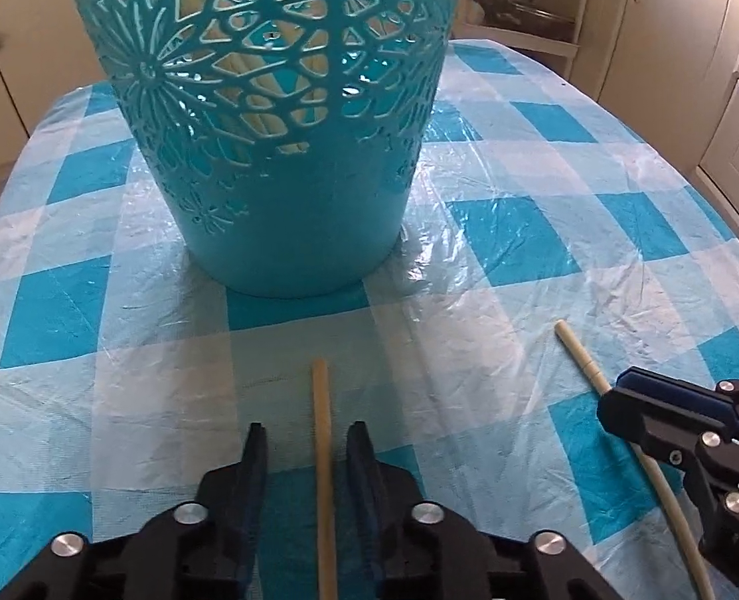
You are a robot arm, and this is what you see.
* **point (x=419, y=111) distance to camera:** 11.7cm
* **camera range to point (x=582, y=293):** 17.6cm
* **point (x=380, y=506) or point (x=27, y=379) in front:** point (x=380, y=506)
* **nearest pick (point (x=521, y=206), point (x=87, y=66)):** point (x=521, y=206)
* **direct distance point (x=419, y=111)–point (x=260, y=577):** 14.9cm
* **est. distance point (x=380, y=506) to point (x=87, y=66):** 116.4cm
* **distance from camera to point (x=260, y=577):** 9.7cm
